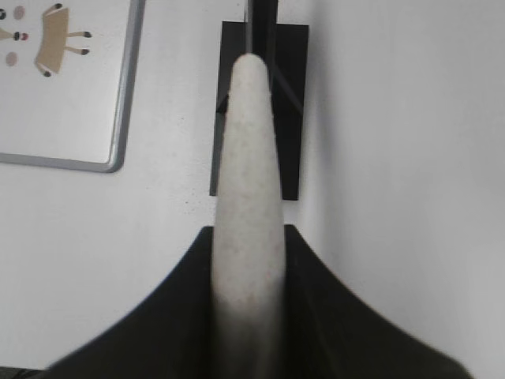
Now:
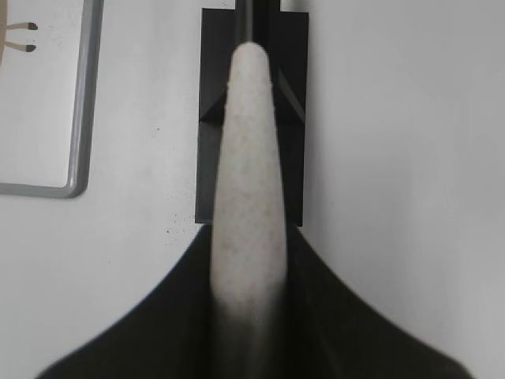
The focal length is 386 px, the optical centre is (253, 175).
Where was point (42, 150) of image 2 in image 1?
[90, 132]
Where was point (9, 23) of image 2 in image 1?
[69, 32]
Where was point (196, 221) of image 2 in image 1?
[211, 194]
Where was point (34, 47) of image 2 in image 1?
[88, 51]
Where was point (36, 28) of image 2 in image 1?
[90, 36]
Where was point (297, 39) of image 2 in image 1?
[299, 47]
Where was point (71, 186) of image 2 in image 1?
[111, 162]
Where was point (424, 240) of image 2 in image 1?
[402, 217]
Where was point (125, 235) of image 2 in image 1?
[152, 204]
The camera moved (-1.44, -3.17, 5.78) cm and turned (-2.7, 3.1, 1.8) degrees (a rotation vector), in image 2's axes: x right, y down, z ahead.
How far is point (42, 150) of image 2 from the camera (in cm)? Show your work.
In image 1: (90, 132)
Lens distortion: small
Without the rotation = (90, 132) rotated by (2.7, -3.1, -1.8) degrees = (62, 118)
Parallax in y = 118 − 150 = -32 px
Pixels from centre = 118 − 175 = -57 px
Depth = (focal length × move down − pixels from centre × move ahead) / parallax = (386 × (-3.17) − (-57) × 5.78) / (-32) = (-1223.62 − (-329.46)) / (-32) = -894.16 / (-32) = 27.9 cm
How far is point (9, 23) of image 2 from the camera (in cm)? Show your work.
In image 1: (69, 32)
Lens distortion: small
Without the rotation = (69, 32) rotated by (2.7, -3.1, -1.8) degrees = (34, 13)
Parallax in x = 34 − 9 = 25 px
Pixels from centre = 34 − 253 = -219 px
Depth = (focal length × move right − pixels from centre × move ahead) / parallax = (386 × (-1.44) − (-219) × 5.78) / 25 = (-555.84 − (-1265.82)) / 25 = 709.98 / 25 = 28.4 cm
